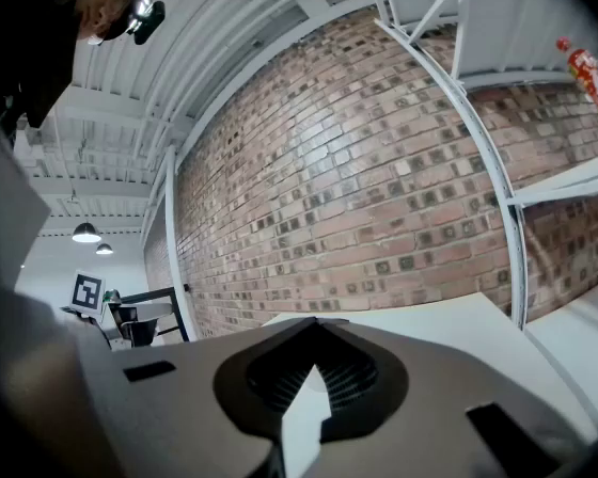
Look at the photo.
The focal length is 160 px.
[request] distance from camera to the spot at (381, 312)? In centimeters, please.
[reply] 47.7 centimeters
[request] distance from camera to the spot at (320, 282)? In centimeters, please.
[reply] 63.1 centimeters
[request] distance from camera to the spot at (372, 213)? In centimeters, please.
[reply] 50.5 centimeters
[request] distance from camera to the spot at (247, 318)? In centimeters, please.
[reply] 94.8 centimeters
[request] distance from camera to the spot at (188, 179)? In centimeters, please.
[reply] 146.2 centimeters
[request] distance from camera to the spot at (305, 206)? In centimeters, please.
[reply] 65.6 centimeters
